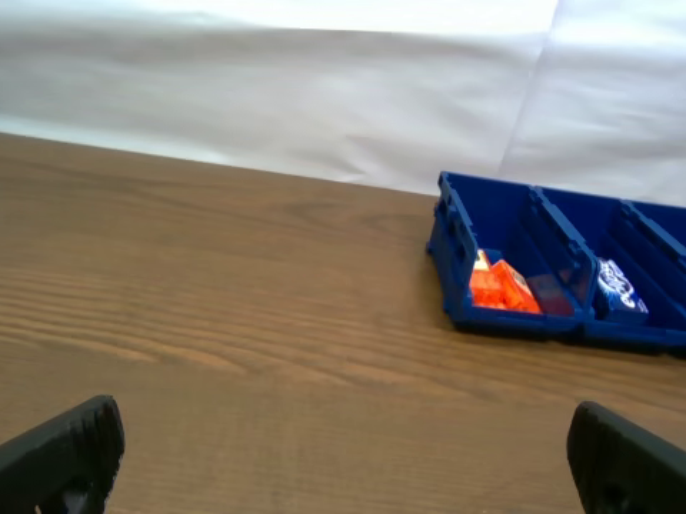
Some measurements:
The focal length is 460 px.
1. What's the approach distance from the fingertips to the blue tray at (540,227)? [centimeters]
Approximately 34 centimeters.
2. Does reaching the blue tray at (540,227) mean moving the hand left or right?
Right.
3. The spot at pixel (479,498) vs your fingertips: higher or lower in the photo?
Lower.
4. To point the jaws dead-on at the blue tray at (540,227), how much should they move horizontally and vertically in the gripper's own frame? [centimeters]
Right 17 centimeters / down 9 centimeters.
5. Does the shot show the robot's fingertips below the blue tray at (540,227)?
Yes.
